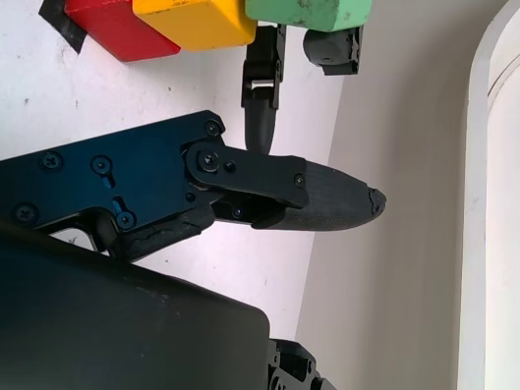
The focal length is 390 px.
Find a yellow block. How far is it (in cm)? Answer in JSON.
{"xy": [199, 14], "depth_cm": 19.0}
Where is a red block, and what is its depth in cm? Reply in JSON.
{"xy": [97, 4], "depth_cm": 20.1}
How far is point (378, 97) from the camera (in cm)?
104.8
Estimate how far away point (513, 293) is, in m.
0.800
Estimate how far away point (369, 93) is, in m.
1.058
